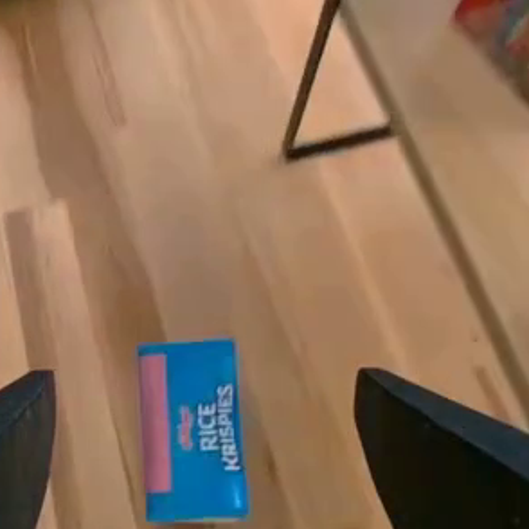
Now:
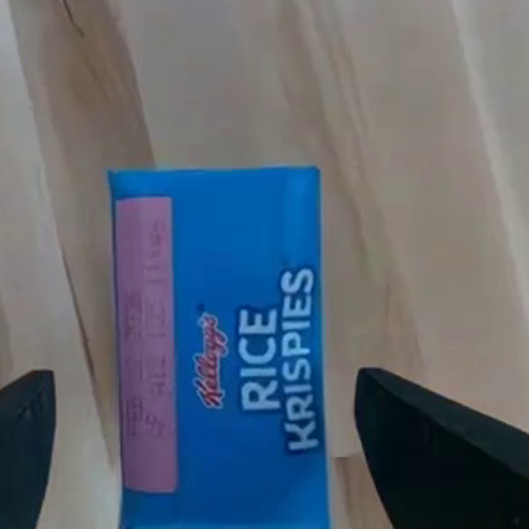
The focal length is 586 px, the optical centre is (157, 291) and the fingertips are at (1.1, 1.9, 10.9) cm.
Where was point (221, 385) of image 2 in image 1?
[190, 439]
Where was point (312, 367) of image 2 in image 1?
[234, 431]
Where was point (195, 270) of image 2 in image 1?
[177, 387]
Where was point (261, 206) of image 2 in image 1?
[207, 356]
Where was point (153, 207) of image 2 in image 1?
[157, 359]
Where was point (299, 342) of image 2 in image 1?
[227, 419]
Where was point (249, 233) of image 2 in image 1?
[201, 369]
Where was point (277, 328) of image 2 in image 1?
[216, 412]
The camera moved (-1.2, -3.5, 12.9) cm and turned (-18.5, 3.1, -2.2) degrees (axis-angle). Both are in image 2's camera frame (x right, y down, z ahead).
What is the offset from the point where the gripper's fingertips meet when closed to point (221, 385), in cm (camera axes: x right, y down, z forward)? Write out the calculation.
Match in image 1: (190, 439)
Lens distortion: small
Corrected for the turn = (190, 439) rotated by (18.5, -3.1, 2.2) degrees = (156, 247)
Disparity in y = 247 − 385 = -138 px
Pixels from centre = 247 − 291 = -44 px
Depth = (focal length × move down − pixels from centre × move ahead) ÷ disparity = (586 × (-3.5) − (-44) × 12.9) ÷ (-138) = (-2051 − (-567.6)) ÷ (-138) = -1483.4 ÷ (-138) = 10.7 cm
Right of the camera = (x − centre x) × depth ÷ focal length = (221 − 157) × 10.7 ÷ 586 = 1.2 cm
Down from the camera = (y − centre y) × depth ÷ focal length = (385 − 291) × 10.7 ÷ 586 = 1.7 cm
Offset = (right, down, depth) − fingertips = (1.2, 1.7, 10.7) − (1.1, 1.9, 10.9) = (0.1, -0.2, -0.2) cm
Is that point where the fingertips would close? yes
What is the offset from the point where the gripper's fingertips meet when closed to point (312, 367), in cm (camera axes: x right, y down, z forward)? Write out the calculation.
Match in image 1: (234, 431)
Lens distortion: small
Corrected for the turn = (234, 431) rotated by (18.5, -3.1, 2.2) degrees = (199, 241)
Disparity in y = 241 − 367 = -126 px
Pixels from centre = 241 − 291 = -50 px
Depth = (focal length × move down − pixels from centre × move ahead) ÷ disparity = (586 × (-3.5) − (-50) × 12.9) ÷ (-126) = (-2051 − (-645)) ÷ (-126) = -1406 ÷ (-126) = 11.2 cm
Right of the camera = (x − centre x) × depth ÷ focal length = (312 − 157) × 11.2 ÷ 586 = 3.0 cm
Down from the camera = (y − centre y) × depth ÷ focal length = (367 − 291) × 11.2 ÷ 586 = 1.5 cm
Offset = (right, down, depth) − fingertips = (3.0, 1.5, 11.2) − (1.1, 1.9, 10.9) = (1.9, -0.4, 0.3) cm
Is that point where the fingertips would close? yes
